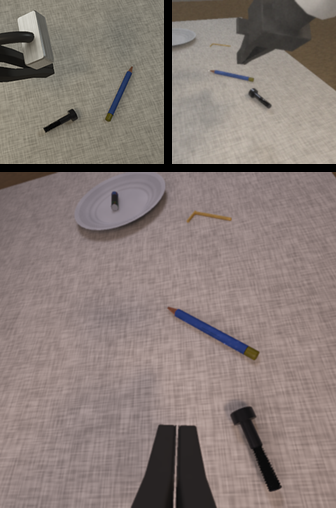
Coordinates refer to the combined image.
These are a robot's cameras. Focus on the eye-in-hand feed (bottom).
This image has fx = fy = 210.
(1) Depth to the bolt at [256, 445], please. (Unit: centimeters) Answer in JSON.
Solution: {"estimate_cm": 17.8}
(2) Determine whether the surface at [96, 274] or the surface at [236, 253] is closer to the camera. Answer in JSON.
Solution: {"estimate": "surface at [236, 253]"}
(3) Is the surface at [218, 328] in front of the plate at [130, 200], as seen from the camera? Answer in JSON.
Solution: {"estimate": true}
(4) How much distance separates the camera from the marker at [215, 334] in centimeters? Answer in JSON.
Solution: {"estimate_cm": 24.5}
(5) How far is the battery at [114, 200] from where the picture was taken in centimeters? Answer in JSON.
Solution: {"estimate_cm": 43.8}
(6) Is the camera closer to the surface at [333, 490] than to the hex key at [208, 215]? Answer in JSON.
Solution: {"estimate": true}
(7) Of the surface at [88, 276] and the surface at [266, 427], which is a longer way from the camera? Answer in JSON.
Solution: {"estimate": "surface at [88, 276]"}
